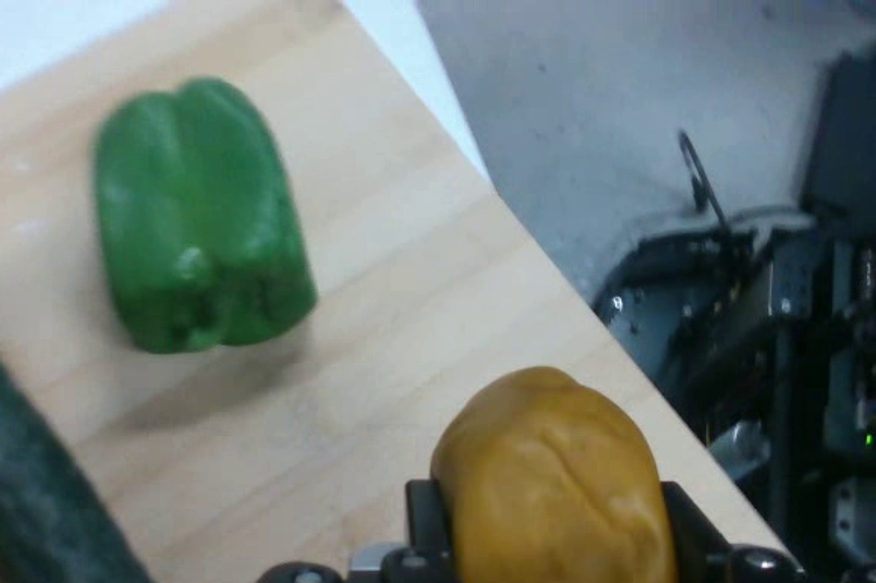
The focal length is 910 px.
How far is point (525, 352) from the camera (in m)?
0.33
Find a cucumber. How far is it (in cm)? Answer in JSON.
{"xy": [29, 521], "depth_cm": 26.8}
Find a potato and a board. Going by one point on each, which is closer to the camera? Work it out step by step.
Potato: pixel (561, 521), depth ≈ 15.5 cm
Board: pixel (361, 380), depth ≈ 32.4 cm
Comparison: 15.5 < 32.4
Closer to the camera: potato
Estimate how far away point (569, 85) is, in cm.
106.0
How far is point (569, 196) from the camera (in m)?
1.01
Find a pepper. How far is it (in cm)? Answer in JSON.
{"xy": [197, 214], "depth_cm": 27.1}
